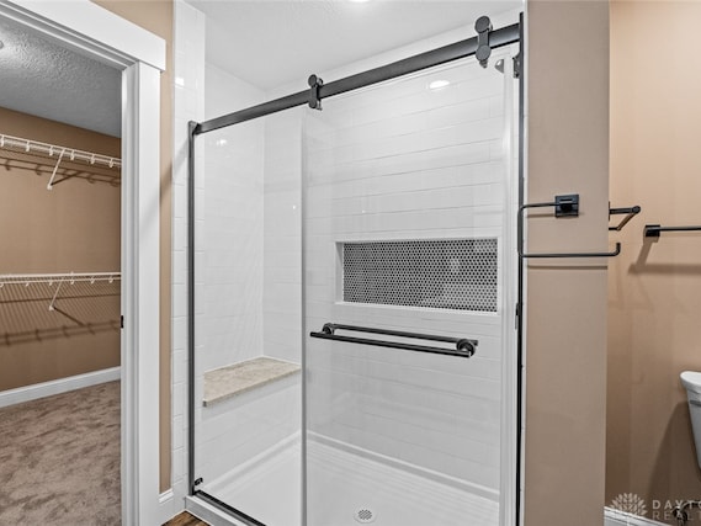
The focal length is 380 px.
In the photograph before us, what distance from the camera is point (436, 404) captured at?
1.55 meters

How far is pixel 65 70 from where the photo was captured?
259 cm

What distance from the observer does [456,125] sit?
4.59ft

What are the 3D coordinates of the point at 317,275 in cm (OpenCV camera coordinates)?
(-14, 5, 163)

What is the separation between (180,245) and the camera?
1.89m

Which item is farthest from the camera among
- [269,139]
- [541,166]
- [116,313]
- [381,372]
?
[116,313]

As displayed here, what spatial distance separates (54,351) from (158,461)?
2.61 metres

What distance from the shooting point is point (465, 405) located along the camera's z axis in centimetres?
151

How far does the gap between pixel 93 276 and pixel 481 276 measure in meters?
3.87

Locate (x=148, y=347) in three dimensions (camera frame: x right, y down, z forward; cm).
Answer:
(-92, 39, 172)

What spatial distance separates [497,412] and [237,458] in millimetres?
1420

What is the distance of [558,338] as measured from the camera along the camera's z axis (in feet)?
3.52

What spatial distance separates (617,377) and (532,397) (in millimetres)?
840

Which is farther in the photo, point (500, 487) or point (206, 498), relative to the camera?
point (206, 498)

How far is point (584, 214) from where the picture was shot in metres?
1.04

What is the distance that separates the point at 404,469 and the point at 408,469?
2 cm

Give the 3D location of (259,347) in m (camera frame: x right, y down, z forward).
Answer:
(-0.60, 0.56, 2.49)

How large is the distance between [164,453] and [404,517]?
1145mm

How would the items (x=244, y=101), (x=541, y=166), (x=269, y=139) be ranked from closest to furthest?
(x=541, y=166)
(x=269, y=139)
(x=244, y=101)

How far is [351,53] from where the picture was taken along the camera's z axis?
246 centimetres

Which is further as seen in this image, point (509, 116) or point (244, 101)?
point (244, 101)

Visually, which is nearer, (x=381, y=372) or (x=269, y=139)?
(x=381, y=372)

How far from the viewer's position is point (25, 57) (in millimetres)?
2407
